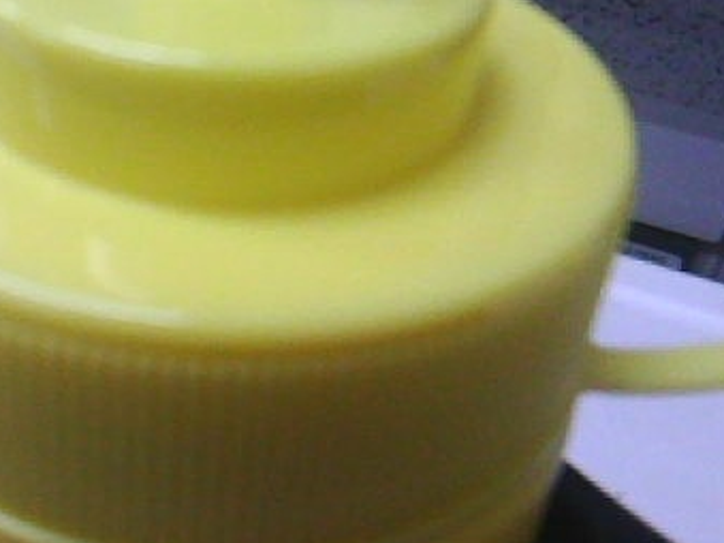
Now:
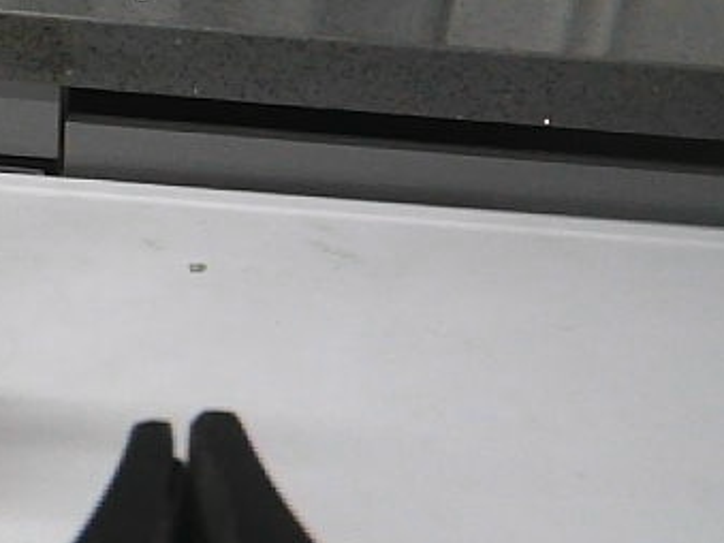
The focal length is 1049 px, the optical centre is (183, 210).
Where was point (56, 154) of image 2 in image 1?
[719, 236]
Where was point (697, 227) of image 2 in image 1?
out of view
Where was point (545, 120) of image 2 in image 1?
out of view
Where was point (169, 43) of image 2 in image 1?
out of view
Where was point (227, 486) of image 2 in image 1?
on the gripper
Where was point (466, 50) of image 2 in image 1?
out of view
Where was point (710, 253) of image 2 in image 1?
out of view
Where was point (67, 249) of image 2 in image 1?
out of view
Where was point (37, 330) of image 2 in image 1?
out of view
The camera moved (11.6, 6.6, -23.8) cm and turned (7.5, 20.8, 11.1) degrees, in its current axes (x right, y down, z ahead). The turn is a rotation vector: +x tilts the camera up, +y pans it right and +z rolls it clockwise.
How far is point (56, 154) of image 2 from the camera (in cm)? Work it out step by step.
In image 1: (719, 236)
Lens distortion: small
With the camera's turn undone = (719, 236) rotated by (-7.5, -20.8, -11.1) degrees = (310, 306)
Parallax in x = 310 - 56 = 254 px
Pixels from centre = 310 - 183 = 127 px
Depth = (focal length × move right - pixels from centre × move ahead) / parallax = (1049 × 11.6 - 127 × (-23.8)) / 254 = (12168.4 - (-3022.6)) / 254 = 15191 / 254 = 59.8 cm
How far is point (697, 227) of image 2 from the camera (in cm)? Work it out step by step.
In image 1: out of view, so can't triangulate
Depth by eye ≈ 59.1 cm
